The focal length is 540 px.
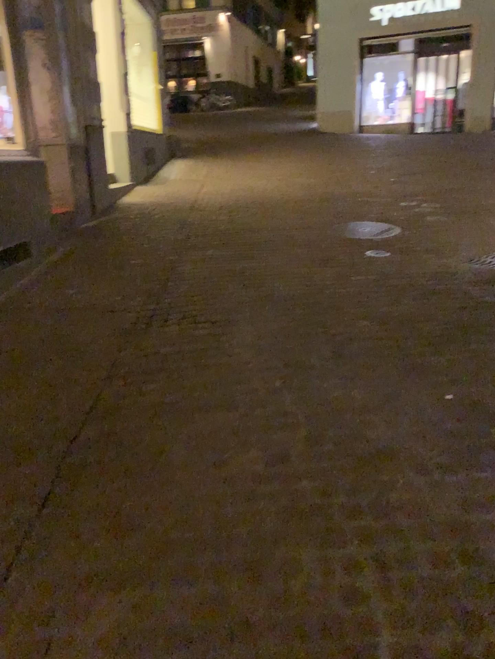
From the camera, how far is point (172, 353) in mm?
3078

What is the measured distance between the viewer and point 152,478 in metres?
2.05

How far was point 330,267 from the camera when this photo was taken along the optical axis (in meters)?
4.41

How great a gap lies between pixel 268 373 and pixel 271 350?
0.27m

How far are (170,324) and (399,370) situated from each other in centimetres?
145

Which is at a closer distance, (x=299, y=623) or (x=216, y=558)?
(x=299, y=623)

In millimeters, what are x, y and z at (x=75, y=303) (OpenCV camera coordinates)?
(-1195, -129, 3791)

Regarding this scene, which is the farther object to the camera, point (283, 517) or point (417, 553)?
point (283, 517)

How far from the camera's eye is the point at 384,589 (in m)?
1.56

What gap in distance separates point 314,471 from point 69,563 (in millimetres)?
909

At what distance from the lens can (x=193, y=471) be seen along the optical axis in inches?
82.1

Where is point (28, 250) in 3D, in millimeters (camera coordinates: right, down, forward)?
(-1895, -631, 4730)

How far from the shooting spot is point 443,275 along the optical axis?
414 cm

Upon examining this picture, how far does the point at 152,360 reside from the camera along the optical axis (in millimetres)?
3000

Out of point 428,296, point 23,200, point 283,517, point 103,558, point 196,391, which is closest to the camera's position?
point 103,558

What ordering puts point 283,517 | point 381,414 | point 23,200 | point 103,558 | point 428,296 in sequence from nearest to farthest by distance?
point 103,558 < point 283,517 < point 381,414 < point 428,296 < point 23,200

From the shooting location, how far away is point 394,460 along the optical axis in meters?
2.12

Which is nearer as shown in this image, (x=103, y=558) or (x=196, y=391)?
(x=103, y=558)

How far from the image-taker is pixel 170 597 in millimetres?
1561

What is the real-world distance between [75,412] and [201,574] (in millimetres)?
1163

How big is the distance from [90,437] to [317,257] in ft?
9.45

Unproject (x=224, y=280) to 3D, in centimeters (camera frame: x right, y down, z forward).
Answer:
(-17, -32, 420)

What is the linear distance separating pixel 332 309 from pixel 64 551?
91.3 inches
